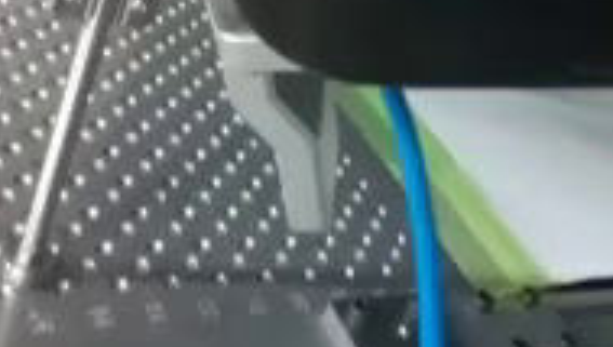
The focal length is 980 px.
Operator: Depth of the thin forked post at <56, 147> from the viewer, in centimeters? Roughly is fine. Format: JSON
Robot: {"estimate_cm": 33}
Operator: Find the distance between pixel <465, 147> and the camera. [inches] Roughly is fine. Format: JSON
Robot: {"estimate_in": 22}
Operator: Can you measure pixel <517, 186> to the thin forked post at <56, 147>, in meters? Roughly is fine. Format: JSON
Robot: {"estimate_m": 0.29}
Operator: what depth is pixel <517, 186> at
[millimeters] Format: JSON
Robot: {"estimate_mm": 542}
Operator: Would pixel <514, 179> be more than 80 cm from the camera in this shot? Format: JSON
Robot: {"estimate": false}
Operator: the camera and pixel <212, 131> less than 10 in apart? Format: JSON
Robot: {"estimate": false}
